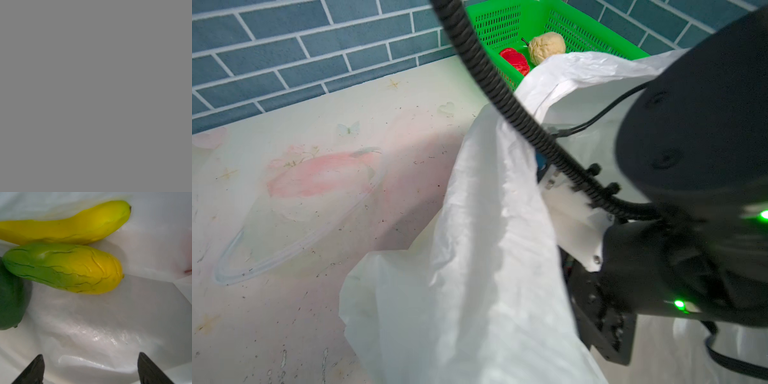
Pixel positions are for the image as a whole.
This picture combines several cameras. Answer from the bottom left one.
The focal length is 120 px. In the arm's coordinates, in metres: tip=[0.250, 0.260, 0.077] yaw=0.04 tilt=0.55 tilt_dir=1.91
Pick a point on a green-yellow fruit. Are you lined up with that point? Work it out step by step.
Green-yellow fruit: pixel (62, 267)
Where the gripper would land: (96, 334)
Gap right in the picture ≈ -0.025 m
Gap up in the picture ≈ 0.069 m
Picture right, in the arm's axes = (cos(yaw), sin(yaw)) = (cos(0.04), sin(0.04)) = (0.999, 0.040)
Picture up, in the arm's axes = (-sin(yaw), cos(yaw)) = (-0.040, 0.999)
Move = gap right · picture right + gap up · picture up = -0.025 · (0.999, 0.040) + 0.069 · (-0.040, 0.999) = (-0.028, 0.068) m
Goal = tip + move = (0.250, 0.260) + (-0.028, 0.068) = (0.222, 0.328) m
Distance to move = √((-0.028)² + 0.068²) = 0.074 m
Lined up (within 0.02 m)? 0.074 ≥ 0.02, so no
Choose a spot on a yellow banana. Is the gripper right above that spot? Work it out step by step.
Yellow banana: pixel (62, 230)
Where the gripper would land: (96, 334)
Gap right in the picture ≈ -0.031 m
Gap up in the picture ≈ 0.109 m
Picture right, in the arm's axes = (cos(yaw), sin(yaw)) = (cos(0.04), sin(0.04)) = (0.999, 0.040)
Picture up, in the arm's axes = (-sin(yaw), cos(yaw)) = (-0.040, 0.999)
Move = gap right · picture right + gap up · picture up = -0.031 · (0.999, 0.040) + 0.109 · (-0.040, 0.999) = (-0.035, 0.108) m
Goal = tip + move = (0.250, 0.260) + (-0.035, 0.108) = (0.215, 0.368) m
Distance to move = √((-0.035)² + 0.108²) = 0.114 m
Lined up (within 0.02 m)? 0.114 ≥ 0.02, so no
